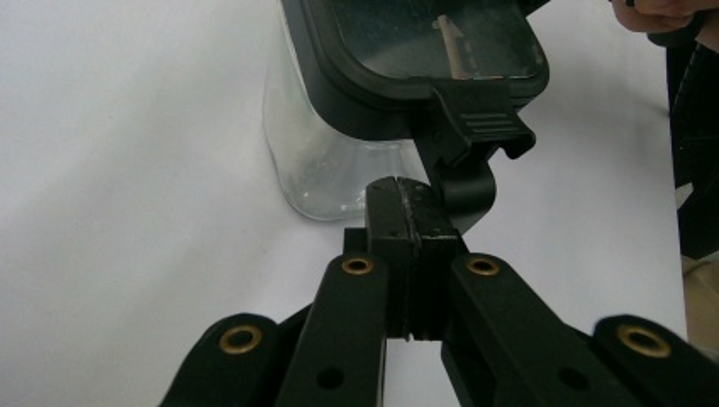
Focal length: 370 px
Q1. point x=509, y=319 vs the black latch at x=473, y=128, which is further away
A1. black latch at x=473, y=128

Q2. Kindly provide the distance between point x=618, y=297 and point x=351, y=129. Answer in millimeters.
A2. 188

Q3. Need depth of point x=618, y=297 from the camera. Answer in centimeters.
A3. 20.0

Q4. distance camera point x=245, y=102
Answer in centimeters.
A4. 18.0

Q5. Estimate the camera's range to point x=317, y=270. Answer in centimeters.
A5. 15.6

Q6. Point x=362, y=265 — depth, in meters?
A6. 0.075

